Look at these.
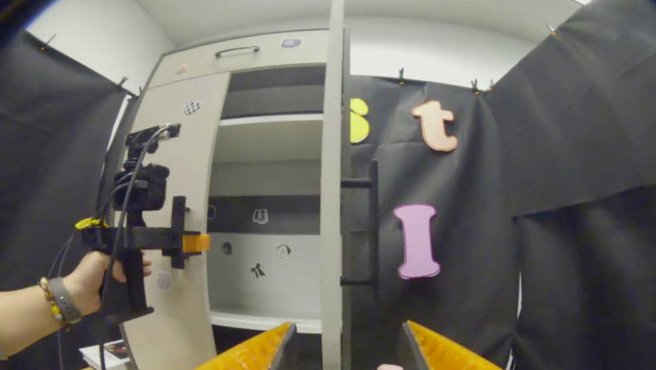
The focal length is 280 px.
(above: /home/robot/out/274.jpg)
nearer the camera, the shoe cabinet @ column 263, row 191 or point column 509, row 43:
The shoe cabinet @ column 263, row 191
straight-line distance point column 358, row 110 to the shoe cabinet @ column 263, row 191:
58cm
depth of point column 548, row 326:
59cm
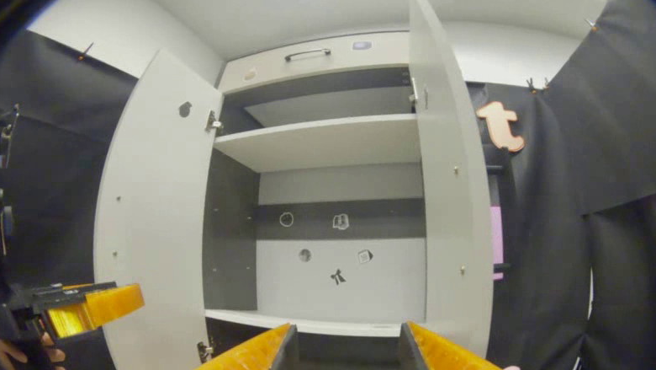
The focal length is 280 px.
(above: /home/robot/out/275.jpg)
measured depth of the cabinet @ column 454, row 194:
24cm
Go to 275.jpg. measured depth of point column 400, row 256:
72cm
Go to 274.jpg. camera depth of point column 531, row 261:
77cm
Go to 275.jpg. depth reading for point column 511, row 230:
81cm
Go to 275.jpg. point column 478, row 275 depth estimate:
16cm
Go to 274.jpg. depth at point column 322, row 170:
22cm
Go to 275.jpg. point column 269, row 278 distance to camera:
78cm
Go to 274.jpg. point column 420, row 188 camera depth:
101cm
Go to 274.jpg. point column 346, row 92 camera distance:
52cm
